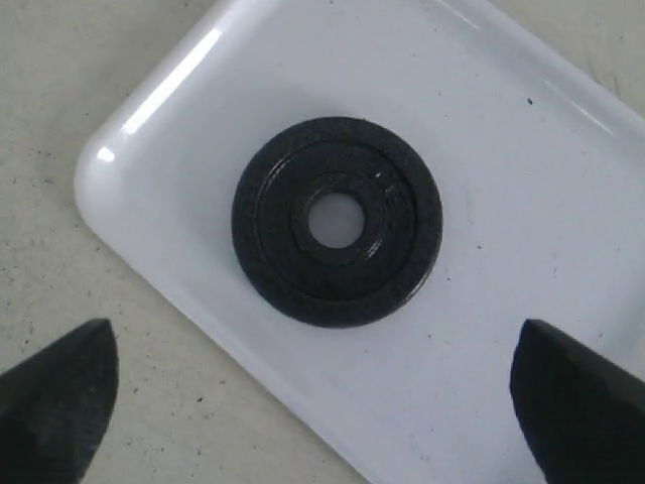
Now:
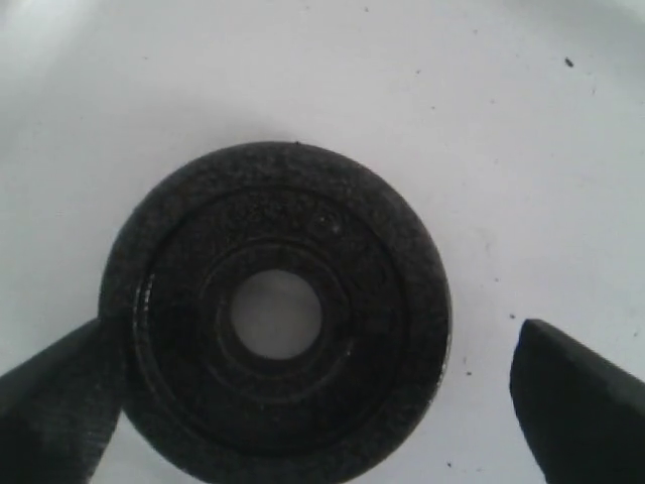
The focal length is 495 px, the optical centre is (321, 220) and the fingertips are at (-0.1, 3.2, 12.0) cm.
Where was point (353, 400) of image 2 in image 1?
[376, 271]
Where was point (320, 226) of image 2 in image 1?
[372, 168]
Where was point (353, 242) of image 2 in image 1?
[390, 180]
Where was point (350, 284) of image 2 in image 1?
[385, 204]
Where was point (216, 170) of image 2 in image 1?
[316, 125]
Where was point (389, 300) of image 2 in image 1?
[407, 216]
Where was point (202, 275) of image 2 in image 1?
[297, 187]
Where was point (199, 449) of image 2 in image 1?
[282, 288]
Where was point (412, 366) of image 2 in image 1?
[417, 253]
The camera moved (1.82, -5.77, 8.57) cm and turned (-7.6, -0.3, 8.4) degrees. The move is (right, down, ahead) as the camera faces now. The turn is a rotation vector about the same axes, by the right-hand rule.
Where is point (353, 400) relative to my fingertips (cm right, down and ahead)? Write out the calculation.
Same point in image 1: (376, 271)
Lens distortion: small
With the camera's turn undone = (376, 271) rotated by (7.6, 0.3, -8.4) degrees = (380, 197)
Disparity in y = 197 - 400 = -203 px
Pixels from centre = 197 - 220 = -23 px
Depth = (focal length * move down - pixels from centre * move ahead) / disparity = (495 * (-5.77) - (-23) * 8.57) / (-203) = (-2856.15 - (-197.11)) / (-203) = -2659.04 / (-203) = 13.1 cm
Right of the camera = (x - centre x) * depth / focal length = (353 - 321) * 13.1 / 495 = 0.8 cm
Down from the camera = (y - centre y) * depth / focal length = (400 - 220) * 13.1 / 495 = 4.8 cm
From the fingertips = (right, down, depth) - fingertips = (0.8, 4.8, 13.1) - (-0.1, 3.2, 12.0) = (0.9, 1.6, 1.1) cm
If I closed now, would that point be between the fingertips? maybe
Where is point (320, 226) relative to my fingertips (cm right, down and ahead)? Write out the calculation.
Same point in image 1: (372, 168)
Lens distortion: small
With the camera's turn undone = (372, 168) rotated by (7.6, 0.3, -8.4) degrees = (363, 93)
Disparity in y = 93 - 226 = -133 px
Pixels from centre = 93 - 220 = -127 px
Depth = (focal length * move down - pixels from centre * move ahead) / disparity = (495 * (-5.77) - (-127) * 8.57) / (-133) = (-2856.15 - (-1088.39)) / (-133) = -1767.76 / (-133) = 13.3 cm
Right of the camera = (x - centre x) * depth / focal length = (320 - 321) * 13.3 / 495 = 0.0 cm
Down from the camera = (y - centre y) * depth / focal length = (226 - 220) * 13.3 / 495 = 0.2 cm
From the fingertips = (right, down, depth) - fingertips = (0.0, 0.2, 13.3) - (-0.1, 3.2, 12.0) = (0.1, -3.0, 1.3) cm
If I closed now, would that point be between the fingertips? no
